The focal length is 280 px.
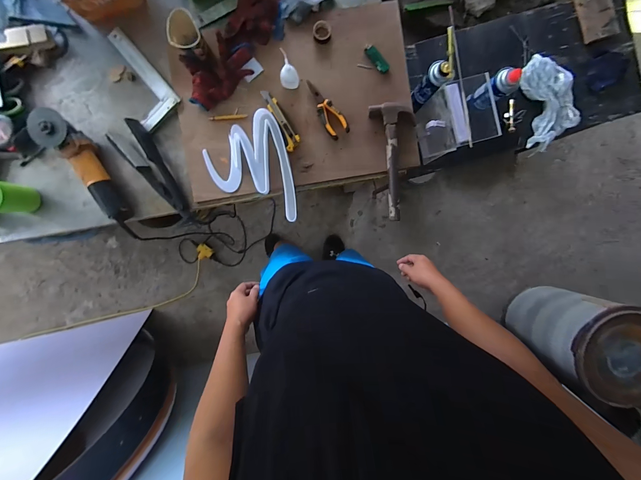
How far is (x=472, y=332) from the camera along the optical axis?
51.2 centimetres

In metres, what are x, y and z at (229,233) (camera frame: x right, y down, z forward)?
(-0.479, -0.036, 1.490)

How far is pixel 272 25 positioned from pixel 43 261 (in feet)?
5.387

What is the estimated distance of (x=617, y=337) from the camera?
1.107 metres

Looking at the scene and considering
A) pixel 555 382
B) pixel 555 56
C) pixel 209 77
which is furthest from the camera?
pixel 555 56

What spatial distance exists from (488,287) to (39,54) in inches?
76.07

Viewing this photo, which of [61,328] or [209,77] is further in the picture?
[61,328]

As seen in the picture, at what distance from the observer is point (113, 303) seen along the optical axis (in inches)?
57.10

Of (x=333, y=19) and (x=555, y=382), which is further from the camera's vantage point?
(x=333, y=19)

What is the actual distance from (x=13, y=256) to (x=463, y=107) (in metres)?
2.054

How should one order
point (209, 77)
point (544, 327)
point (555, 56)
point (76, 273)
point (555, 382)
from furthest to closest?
point (76, 273), point (544, 327), point (555, 56), point (209, 77), point (555, 382)

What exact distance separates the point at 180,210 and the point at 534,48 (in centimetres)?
117.9

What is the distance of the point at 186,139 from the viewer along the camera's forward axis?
724mm

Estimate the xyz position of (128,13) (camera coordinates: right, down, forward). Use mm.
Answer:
(-477, -561, 701)

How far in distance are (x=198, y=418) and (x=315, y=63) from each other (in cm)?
80.5

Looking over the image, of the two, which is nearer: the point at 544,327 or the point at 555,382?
the point at 555,382

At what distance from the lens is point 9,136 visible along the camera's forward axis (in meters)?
0.695

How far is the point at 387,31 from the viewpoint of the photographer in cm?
71.9

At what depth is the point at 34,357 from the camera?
1353 mm

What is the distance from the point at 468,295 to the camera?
154.2 cm

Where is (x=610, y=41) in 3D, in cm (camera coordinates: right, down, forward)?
(90.3, -61.7, 88.0)

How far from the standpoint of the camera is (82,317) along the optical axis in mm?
1466

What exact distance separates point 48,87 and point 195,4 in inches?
16.99
